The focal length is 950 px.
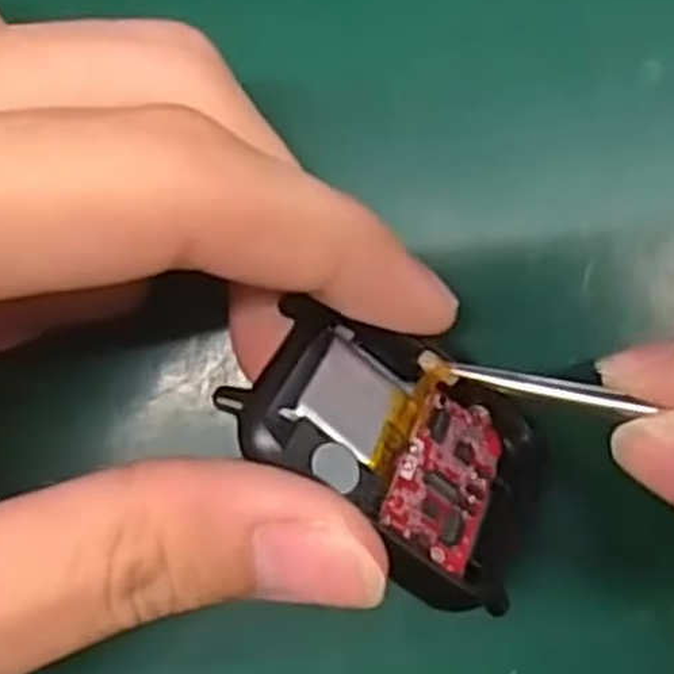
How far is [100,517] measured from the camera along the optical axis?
0.11 meters

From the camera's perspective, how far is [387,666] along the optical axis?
149mm

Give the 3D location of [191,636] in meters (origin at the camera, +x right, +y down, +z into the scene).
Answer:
(-0.023, 0.048, 0.150)

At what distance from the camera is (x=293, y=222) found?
118mm

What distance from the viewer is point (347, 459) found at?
4.96 inches

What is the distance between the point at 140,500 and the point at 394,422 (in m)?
0.04

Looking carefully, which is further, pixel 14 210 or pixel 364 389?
pixel 364 389

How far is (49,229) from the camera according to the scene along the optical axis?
101mm

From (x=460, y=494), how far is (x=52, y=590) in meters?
0.06

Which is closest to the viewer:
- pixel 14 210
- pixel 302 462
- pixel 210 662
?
pixel 14 210

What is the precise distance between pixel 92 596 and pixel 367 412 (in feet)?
0.15

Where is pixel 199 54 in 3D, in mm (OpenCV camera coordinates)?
(-18, -37, 126)

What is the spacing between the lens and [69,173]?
0.10 meters

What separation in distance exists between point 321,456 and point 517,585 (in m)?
0.05

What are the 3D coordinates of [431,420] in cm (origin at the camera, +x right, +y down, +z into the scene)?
(1.4, 1.2, 14.1)

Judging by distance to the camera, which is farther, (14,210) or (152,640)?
(152,640)

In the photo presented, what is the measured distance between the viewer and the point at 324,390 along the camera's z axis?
0.13m

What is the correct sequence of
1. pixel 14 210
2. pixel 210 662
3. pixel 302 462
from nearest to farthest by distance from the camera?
pixel 14 210 < pixel 302 462 < pixel 210 662

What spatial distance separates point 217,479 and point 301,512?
0.036 ft

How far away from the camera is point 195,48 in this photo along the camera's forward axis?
126 mm

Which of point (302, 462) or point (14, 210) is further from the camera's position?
point (302, 462)

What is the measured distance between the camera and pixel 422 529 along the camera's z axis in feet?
0.42
